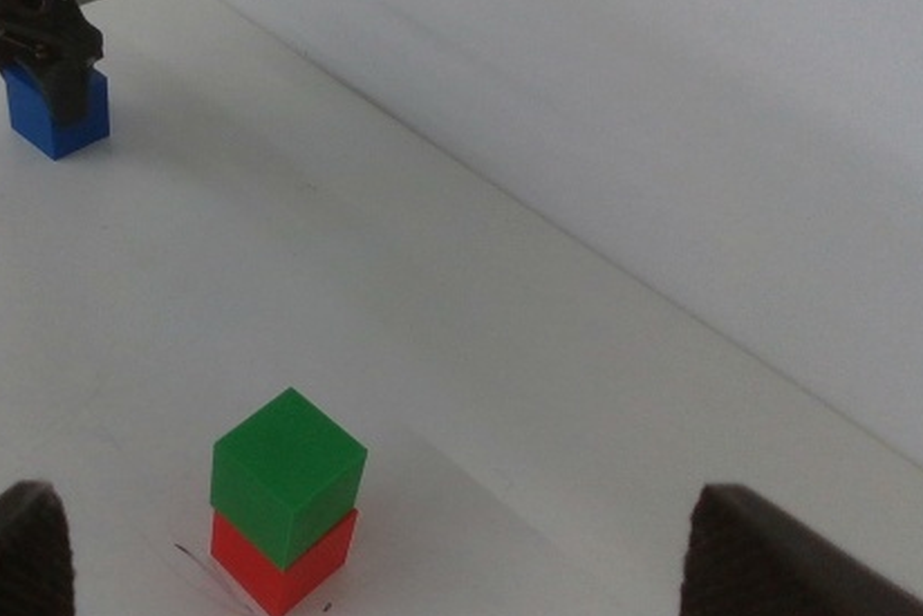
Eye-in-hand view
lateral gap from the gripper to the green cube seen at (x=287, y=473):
24 mm to the left
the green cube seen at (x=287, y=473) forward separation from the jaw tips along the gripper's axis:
282 mm
